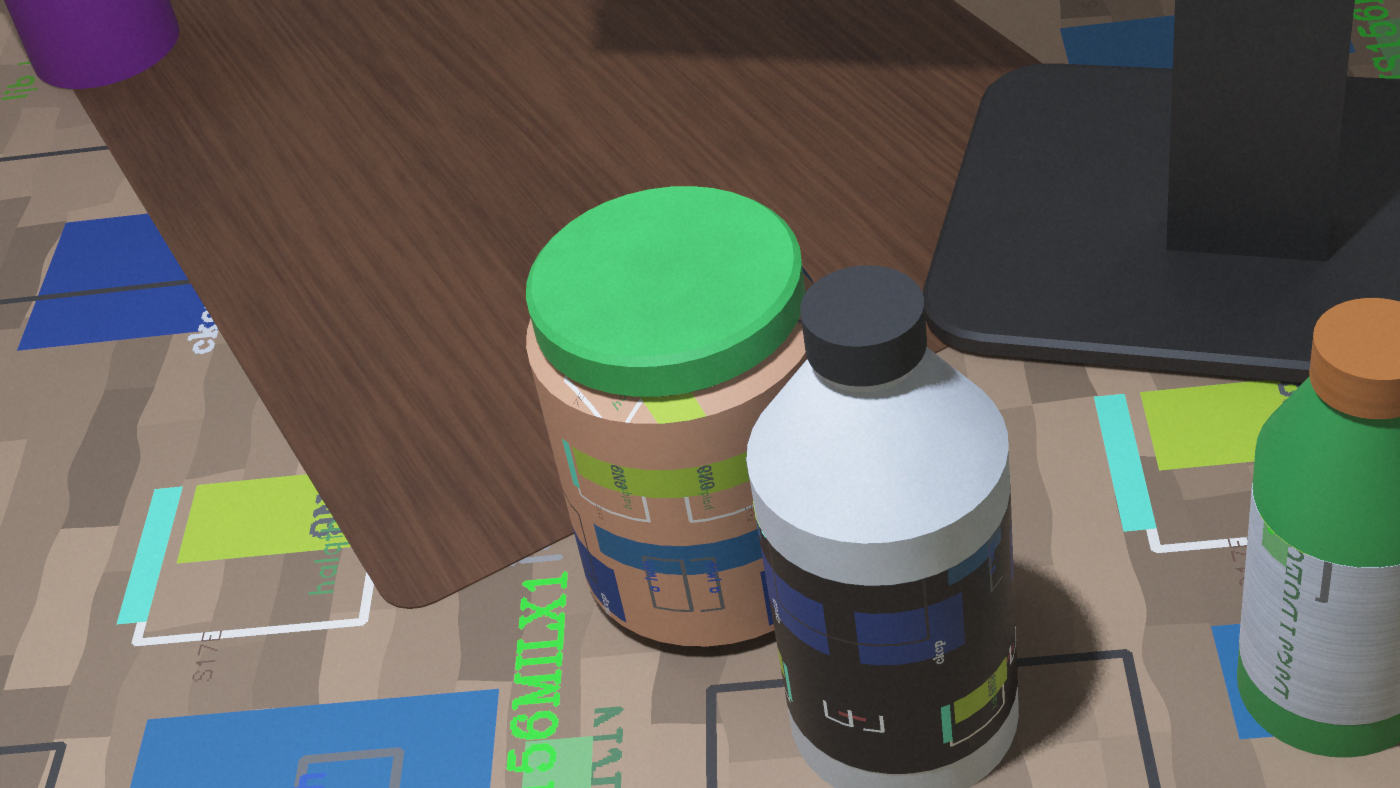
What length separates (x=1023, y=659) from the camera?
23.12 inches

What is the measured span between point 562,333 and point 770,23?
36.2 cm

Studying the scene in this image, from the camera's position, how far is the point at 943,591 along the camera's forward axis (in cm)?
49.7

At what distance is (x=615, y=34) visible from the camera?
871mm

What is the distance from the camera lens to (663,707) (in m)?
0.592

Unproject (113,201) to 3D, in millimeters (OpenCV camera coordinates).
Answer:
(-249, -82, 830)

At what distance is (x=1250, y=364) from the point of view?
653mm

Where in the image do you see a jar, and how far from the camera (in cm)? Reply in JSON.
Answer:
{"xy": [666, 399], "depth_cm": 53.4}

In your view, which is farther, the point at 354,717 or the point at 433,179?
the point at 433,179

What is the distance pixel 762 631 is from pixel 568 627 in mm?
65

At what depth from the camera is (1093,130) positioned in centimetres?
75.6

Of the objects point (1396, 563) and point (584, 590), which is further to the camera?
point (584, 590)

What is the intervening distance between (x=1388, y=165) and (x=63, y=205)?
0.537 metres

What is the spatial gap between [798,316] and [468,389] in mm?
198

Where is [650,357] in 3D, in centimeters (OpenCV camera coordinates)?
(-1.3, -1.0, 52.5)

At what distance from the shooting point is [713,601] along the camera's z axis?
58.4 centimetres

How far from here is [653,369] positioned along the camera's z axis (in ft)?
1.723
